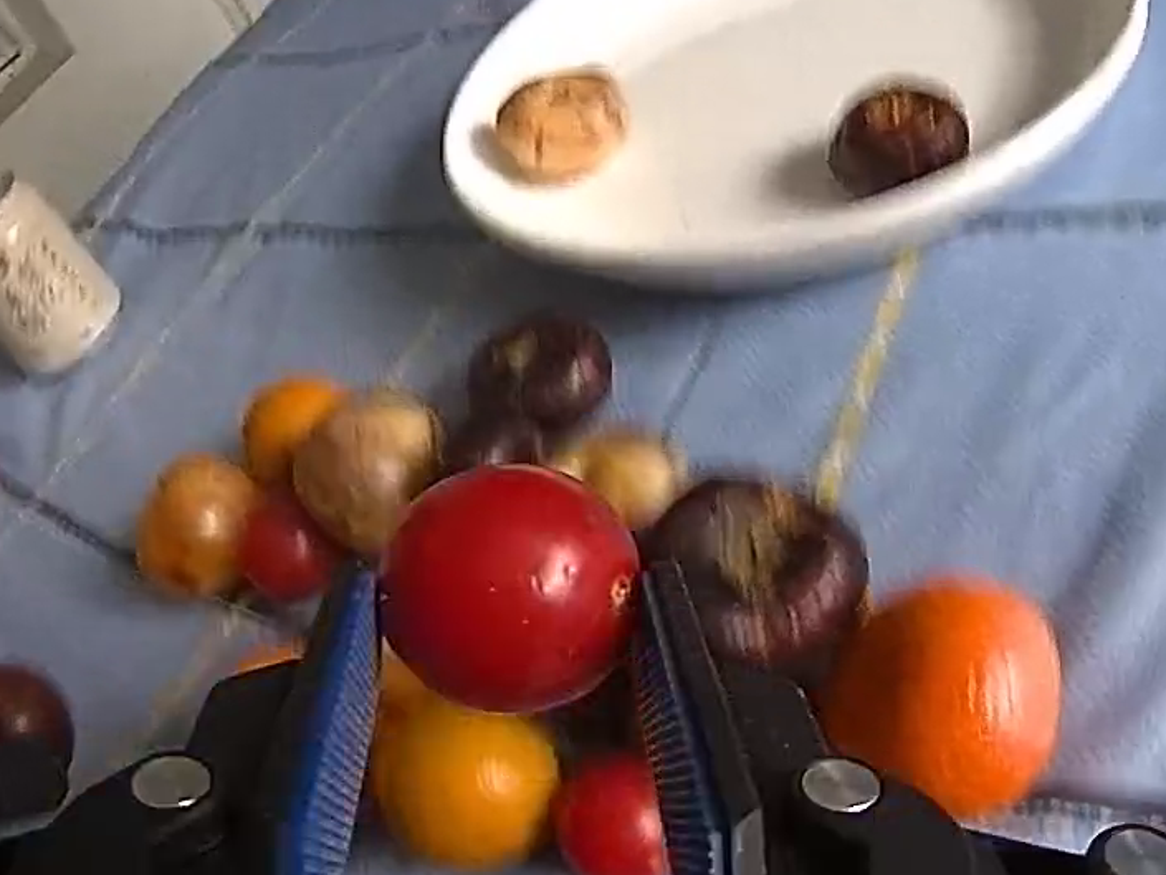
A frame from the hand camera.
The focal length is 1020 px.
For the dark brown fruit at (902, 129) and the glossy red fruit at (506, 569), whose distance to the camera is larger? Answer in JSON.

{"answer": "dark brown fruit"}

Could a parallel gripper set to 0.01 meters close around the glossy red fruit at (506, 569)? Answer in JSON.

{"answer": false}

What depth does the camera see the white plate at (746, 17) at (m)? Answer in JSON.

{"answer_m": 0.398}

